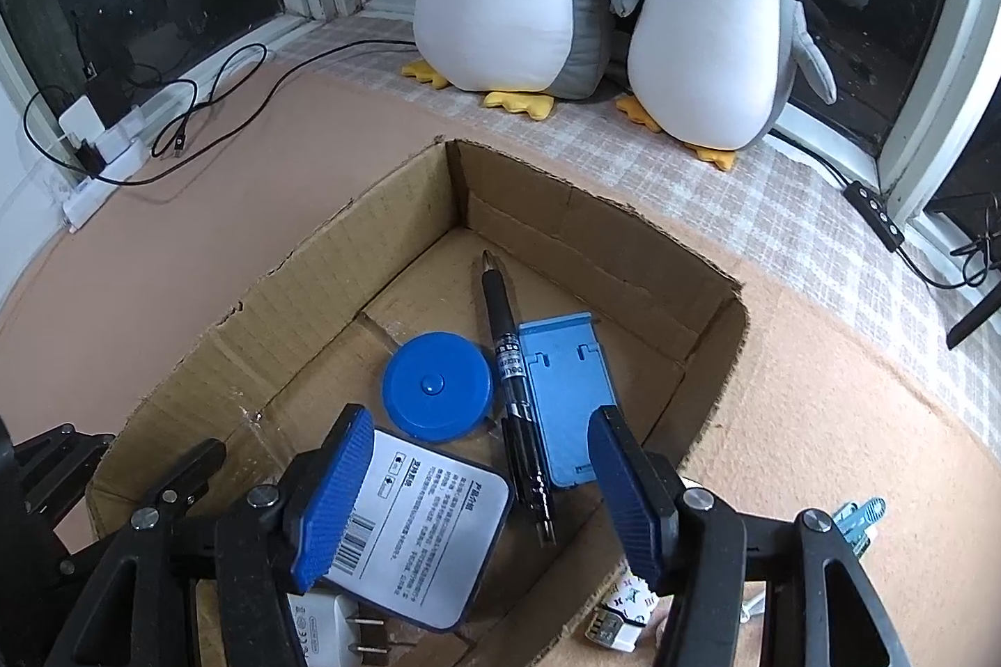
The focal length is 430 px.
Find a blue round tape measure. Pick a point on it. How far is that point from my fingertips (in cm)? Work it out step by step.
Where the fingertips would meet: pixel (483, 421), depth ≈ 12.9 cm
Blue round tape measure: pixel (436, 388), depth ≈ 18.5 cm
Forward = object depth − fingertip depth = 18.5 − 12.9 = 5.6 cm
Right of the fingertips ≈ -2.0 cm
Down from the fingertips ≈ 0.1 cm
Total distance = √(forward² + right² + down²) = √(5.6² + (-2.0)² + 0.1²) = 5.9 cm
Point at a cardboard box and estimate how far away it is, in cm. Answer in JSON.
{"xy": [393, 269], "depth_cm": 23.1}
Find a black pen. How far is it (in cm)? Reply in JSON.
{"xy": [521, 432], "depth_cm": 17.5}
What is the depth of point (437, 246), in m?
0.245
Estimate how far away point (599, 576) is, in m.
0.106
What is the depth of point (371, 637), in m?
0.132
